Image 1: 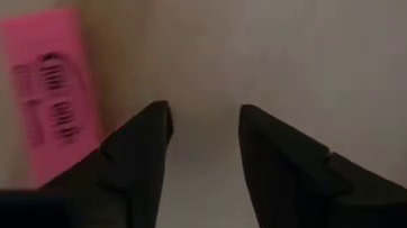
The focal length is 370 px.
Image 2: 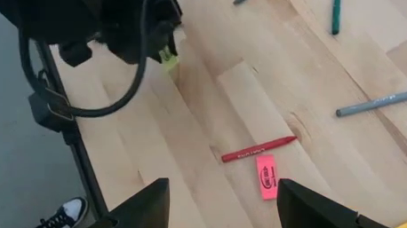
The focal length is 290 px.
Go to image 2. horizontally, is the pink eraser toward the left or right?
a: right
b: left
a
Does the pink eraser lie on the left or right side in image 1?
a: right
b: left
b
